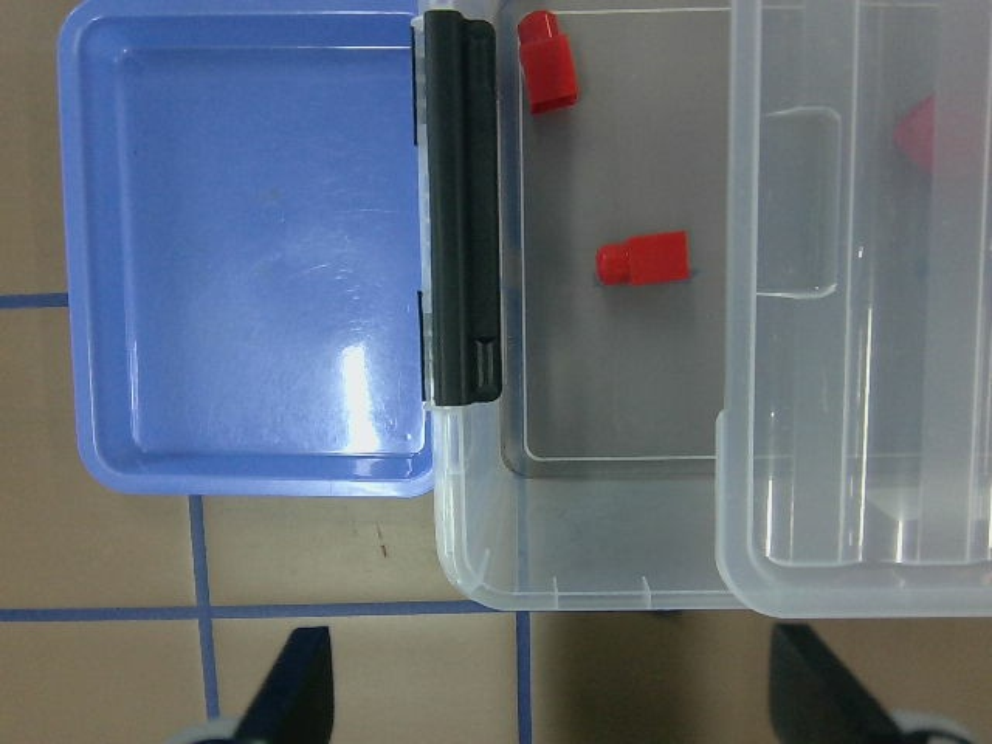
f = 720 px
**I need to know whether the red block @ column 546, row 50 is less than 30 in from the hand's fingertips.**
yep

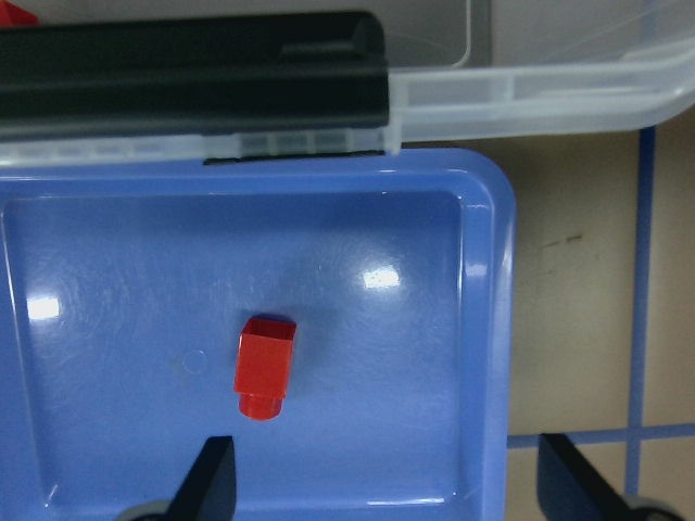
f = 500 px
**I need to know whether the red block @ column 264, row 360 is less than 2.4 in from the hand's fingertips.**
nope

